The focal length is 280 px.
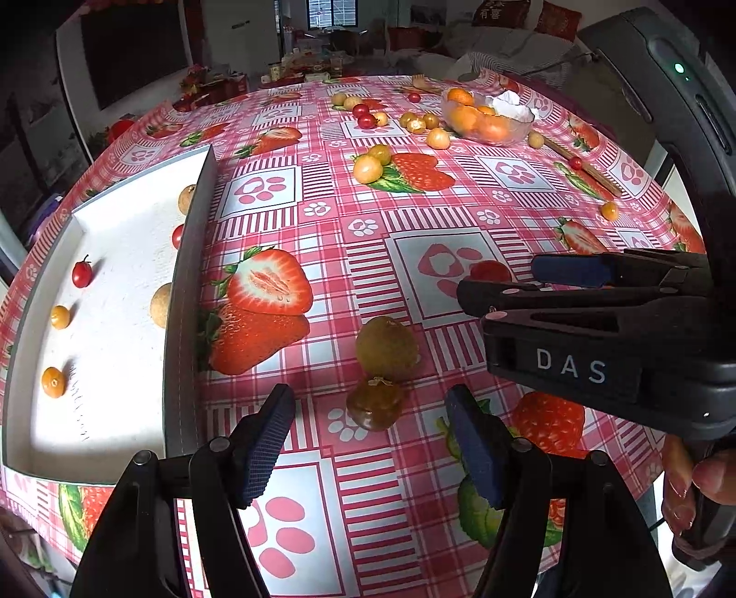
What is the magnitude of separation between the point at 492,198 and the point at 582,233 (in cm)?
9.0

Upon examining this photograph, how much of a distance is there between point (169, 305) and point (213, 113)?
22.07 inches

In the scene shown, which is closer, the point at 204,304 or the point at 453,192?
the point at 204,304

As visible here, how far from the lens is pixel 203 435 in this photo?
11.0 centimetres

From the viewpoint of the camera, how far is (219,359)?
0.436 feet

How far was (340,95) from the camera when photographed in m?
0.342

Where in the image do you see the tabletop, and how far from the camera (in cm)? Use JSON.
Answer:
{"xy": [322, 221], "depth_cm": 18.9}

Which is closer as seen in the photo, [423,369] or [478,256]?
[423,369]

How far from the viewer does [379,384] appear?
0.108 metres

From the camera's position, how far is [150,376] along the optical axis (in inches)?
4.74

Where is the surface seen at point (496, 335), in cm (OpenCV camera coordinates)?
(3.6, 0.6, 7.6)

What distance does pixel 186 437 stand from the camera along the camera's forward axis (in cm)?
9.4

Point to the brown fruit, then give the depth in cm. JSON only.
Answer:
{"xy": [375, 404], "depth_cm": 10.5}

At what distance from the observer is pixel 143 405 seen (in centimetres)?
11.1

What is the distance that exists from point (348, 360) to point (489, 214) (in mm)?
158

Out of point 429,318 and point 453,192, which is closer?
point 429,318

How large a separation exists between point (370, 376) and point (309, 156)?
238 mm

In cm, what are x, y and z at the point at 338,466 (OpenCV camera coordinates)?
(-1.4, 6.4, 10.8)

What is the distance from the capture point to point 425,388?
127 mm

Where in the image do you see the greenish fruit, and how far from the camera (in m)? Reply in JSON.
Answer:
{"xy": [388, 348], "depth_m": 0.113}
